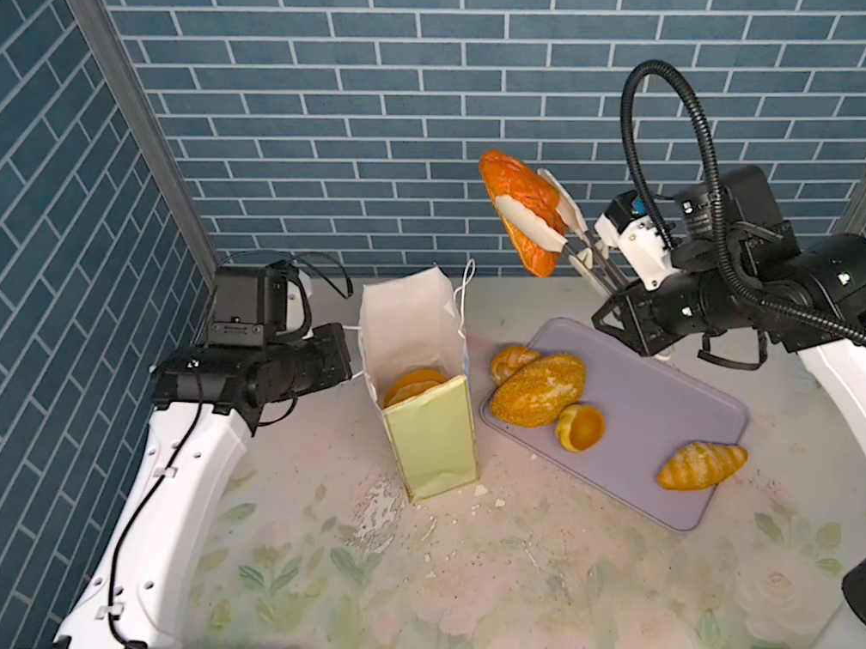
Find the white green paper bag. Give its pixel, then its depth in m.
(413, 322), 0.932 m
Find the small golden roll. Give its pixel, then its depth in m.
(506, 363), 1.043 m
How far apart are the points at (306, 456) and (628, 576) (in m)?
0.519
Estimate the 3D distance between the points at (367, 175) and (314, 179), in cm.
9.8
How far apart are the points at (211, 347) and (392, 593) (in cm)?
45.9
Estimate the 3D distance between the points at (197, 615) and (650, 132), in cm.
98.2
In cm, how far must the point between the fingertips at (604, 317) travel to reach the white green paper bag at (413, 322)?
34.4
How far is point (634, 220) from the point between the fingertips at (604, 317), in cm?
13.5
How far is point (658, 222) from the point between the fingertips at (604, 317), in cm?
14.0
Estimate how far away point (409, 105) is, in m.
1.006
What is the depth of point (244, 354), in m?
0.528
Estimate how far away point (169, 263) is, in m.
1.116
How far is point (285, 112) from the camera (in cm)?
100.5
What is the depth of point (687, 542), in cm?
90.8
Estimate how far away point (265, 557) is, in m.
0.896
